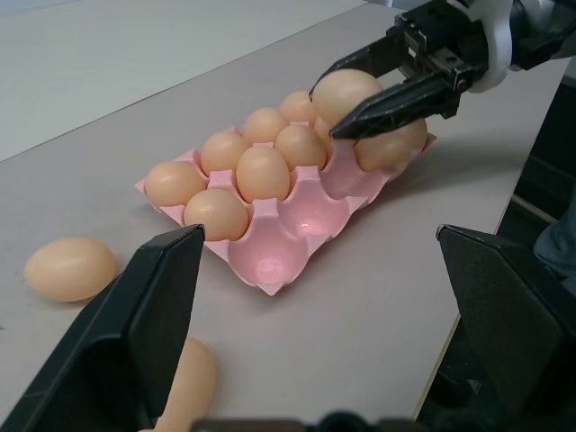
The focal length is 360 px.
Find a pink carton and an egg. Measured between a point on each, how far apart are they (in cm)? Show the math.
Pink carton: at (289, 229), depth ≈ 24.3 cm
Egg: at (70, 269), depth ≈ 20.0 cm
Difference across the image ≈ 12.7 cm
Depth difference = 24.3 − 20.0 = 4.3 cm
Straight-line distance = √(difference across the image² + depth difference²) = √(12.7² + 4.3²) = 13.4 cm
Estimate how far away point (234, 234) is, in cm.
22.7
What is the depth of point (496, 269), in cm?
7.7
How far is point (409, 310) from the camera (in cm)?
22.4
